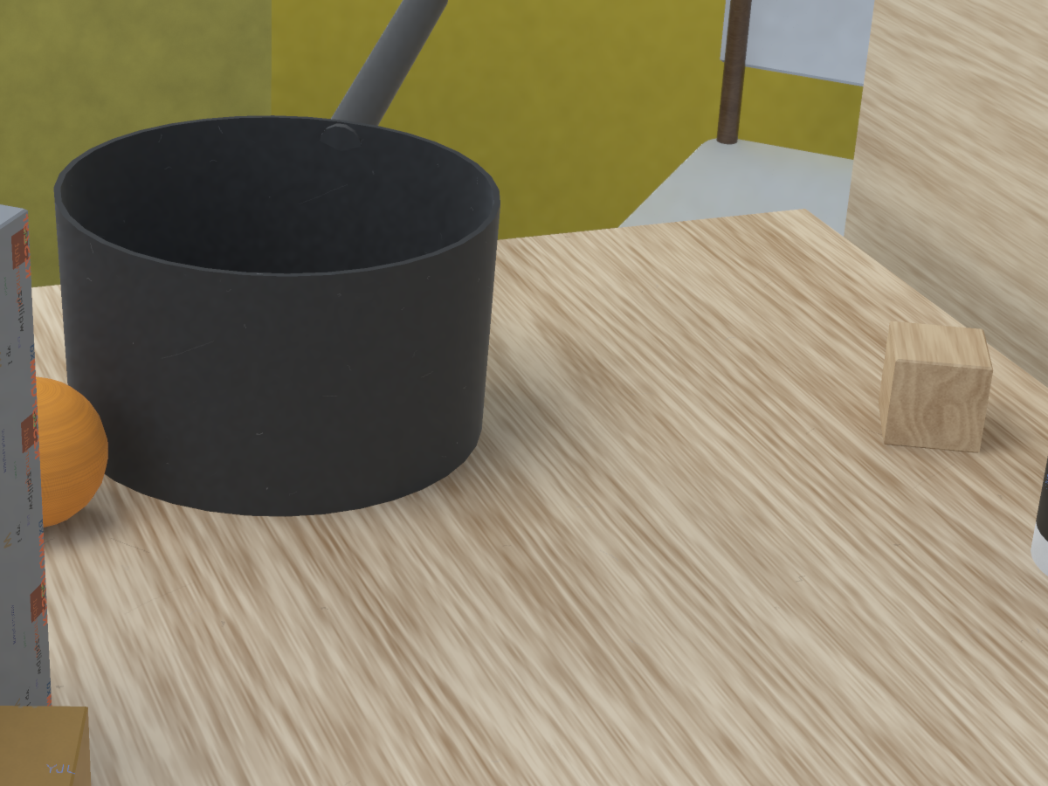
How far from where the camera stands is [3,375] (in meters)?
0.714

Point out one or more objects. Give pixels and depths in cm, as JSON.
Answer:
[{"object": "pot", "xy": [282, 347], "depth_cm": 90.3}]

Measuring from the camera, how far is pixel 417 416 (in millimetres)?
948

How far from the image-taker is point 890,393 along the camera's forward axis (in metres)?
1.025

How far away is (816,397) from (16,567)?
46.4cm

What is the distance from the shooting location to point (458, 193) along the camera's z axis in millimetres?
1034

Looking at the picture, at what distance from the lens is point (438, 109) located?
11.718 feet

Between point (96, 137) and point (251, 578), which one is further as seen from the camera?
point (96, 137)

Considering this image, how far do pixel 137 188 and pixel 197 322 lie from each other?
0.165 meters

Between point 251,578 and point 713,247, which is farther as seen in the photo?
point 713,247

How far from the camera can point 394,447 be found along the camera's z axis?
0.946 metres

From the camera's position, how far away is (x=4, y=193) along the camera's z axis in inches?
95.50

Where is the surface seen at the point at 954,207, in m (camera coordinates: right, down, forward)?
(0.245, -0.106, 1.230)

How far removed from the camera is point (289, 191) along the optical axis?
3.539 feet

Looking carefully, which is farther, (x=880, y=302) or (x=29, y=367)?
(x=880, y=302)

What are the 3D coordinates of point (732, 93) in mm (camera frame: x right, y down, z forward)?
(269, -388, 2795)

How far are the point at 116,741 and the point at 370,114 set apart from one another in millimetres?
401

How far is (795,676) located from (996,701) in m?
0.078
